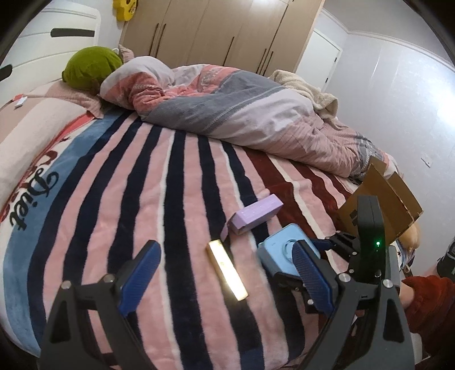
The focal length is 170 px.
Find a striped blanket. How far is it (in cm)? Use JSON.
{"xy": [128, 185], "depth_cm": 26.2}
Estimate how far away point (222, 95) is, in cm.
50.2
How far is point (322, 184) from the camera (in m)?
0.459
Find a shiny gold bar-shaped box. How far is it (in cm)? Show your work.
Position in the image: (227, 270)
Edges: (217, 275), (234, 266)
Size in pixels = sqrt((234 - 217)^2 + (275 - 266)^2) = 19 px
True size ≈ 2.4 cm
Depth = focal length * true size / size in pixels = 170 * 2.4 / 19 = 21.5 cm
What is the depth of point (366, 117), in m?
1.692
